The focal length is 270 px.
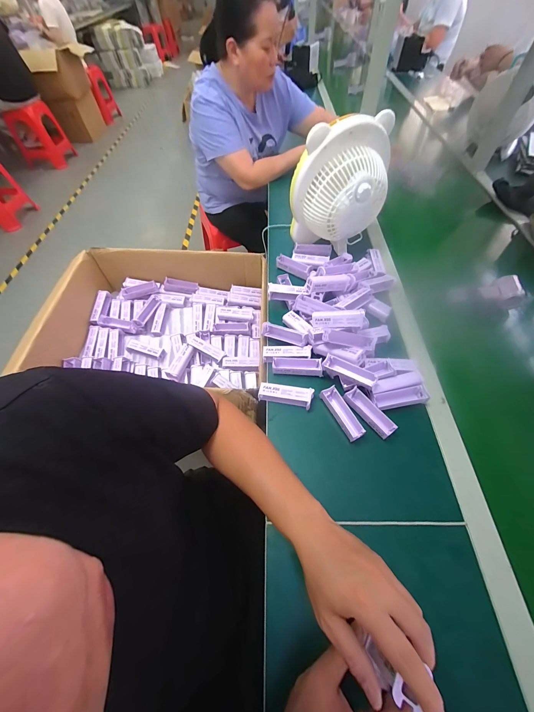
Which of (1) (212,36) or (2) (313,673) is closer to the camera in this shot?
(2) (313,673)

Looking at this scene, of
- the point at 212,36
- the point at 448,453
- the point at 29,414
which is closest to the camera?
the point at 29,414

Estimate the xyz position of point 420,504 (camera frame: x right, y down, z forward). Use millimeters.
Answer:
(238, 230, 417)

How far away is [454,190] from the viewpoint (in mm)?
1172

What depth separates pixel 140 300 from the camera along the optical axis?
81.7 centimetres

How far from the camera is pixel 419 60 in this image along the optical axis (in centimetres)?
166.0

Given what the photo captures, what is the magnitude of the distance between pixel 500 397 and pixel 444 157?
1078 mm

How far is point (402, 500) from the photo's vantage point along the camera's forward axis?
1.390 feet

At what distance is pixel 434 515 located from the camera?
40.3 cm

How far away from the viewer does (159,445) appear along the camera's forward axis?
0.283 metres

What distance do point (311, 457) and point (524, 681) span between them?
0.355 meters

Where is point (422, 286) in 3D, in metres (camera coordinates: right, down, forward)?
(0.782, -0.350, 1.348)

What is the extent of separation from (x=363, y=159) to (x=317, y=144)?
10.8cm

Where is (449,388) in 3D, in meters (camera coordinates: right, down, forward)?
(0.903, 0.158, 1.325)

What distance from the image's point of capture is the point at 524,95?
814 millimetres

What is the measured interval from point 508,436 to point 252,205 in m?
1.438

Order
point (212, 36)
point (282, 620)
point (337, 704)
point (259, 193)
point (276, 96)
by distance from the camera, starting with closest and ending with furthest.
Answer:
point (337, 704) < point (282, 620) < point (212, 36) < point (276, 96) < point (259, 193)

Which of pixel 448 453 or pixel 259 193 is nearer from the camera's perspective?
pixel 448 453

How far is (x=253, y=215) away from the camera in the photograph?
3.948ft

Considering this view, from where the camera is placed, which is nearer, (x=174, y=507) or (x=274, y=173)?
(x=174, y=507)

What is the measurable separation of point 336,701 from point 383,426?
32.3 cm

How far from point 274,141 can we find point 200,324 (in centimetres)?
82.2

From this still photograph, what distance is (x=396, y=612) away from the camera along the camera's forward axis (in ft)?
0.800
